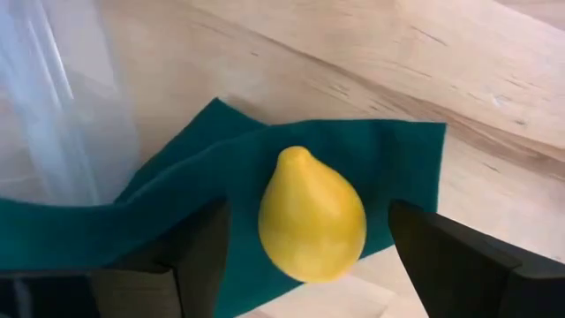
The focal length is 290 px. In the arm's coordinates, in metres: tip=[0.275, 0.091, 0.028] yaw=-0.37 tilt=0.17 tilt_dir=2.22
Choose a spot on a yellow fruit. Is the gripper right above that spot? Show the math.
Yellow fruit: at (312, 223)
Spot straight below the gripper: (310, 210)
Offset right in the image ≈ 0.001 m
Offset up in the image ≈ -0.004 m
Image right, in the arm's axes = (cos(yaw), sin(yaw)) = (cos(-0.37), sin(-0.37)) = (0.932, -0.362)
Image up, in the arm's axes = (-sin(yaw), cos(yaw)) = (0.362, 0.932)
Move = offset right * image right + offset up * image up = 0.001 * (0.932, -0.362) + (-0.004) * (0.362, 0.932) = (-0.001, -0.004) m
Goal = tip + move = (0.275, 0.091) + (-0.001, -0.004) = (0.274, 0.087) m
Distance to move = sqrt((-0.001)^2 + (-0.004)^2) = 0.004 m
Lined up (within 0.02 m)? 0.004 < 0.02, so yes
